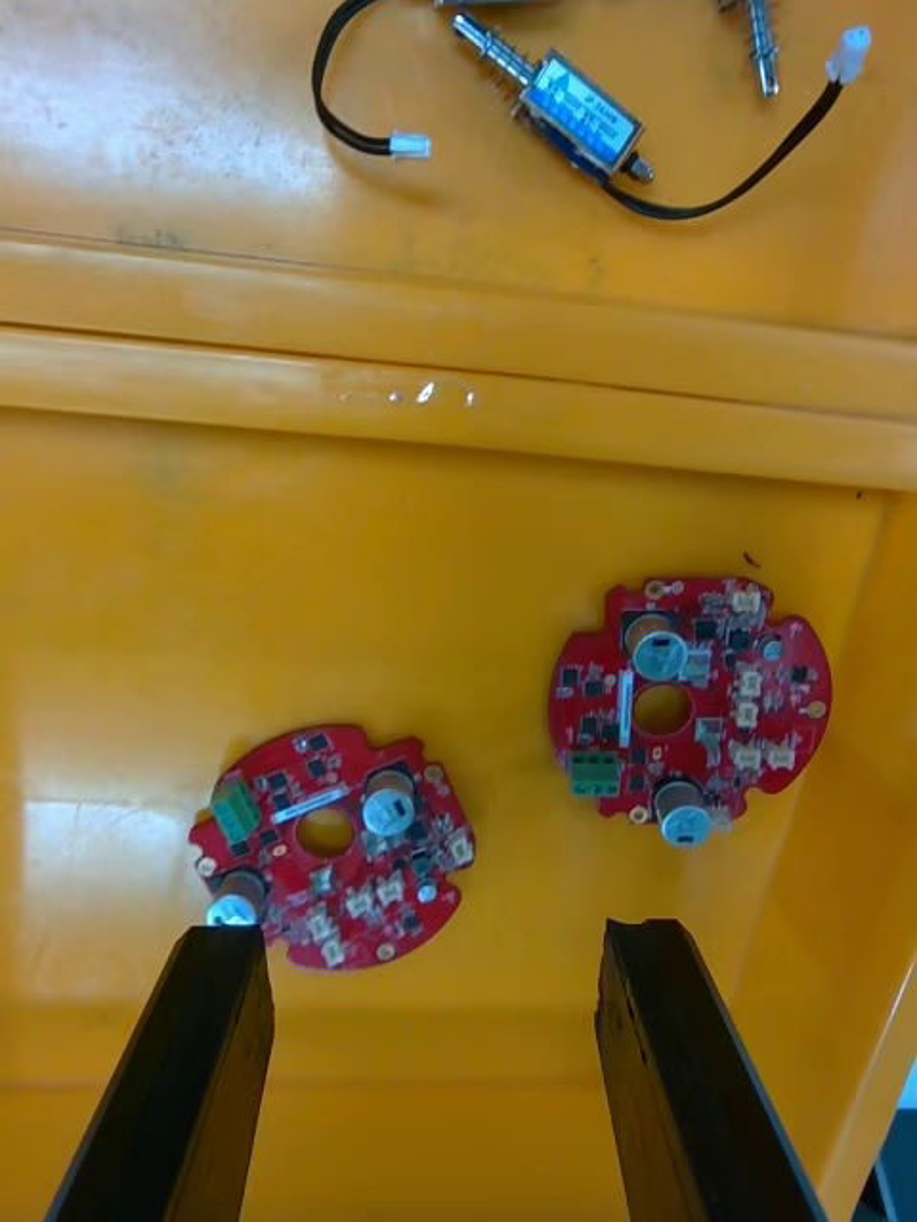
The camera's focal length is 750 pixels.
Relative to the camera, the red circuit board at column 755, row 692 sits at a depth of 0.236 m.
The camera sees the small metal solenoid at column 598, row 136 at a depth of 0.182 m.
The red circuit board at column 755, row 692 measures 0.091 m across.
